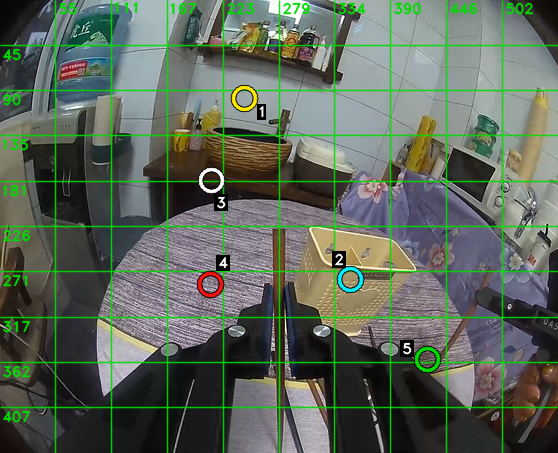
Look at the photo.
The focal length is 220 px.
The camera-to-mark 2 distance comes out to 9in.
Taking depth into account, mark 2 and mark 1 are 44in apart.
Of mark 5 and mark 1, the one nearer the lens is mark 5.
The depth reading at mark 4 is 13in.
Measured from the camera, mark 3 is 30in away.
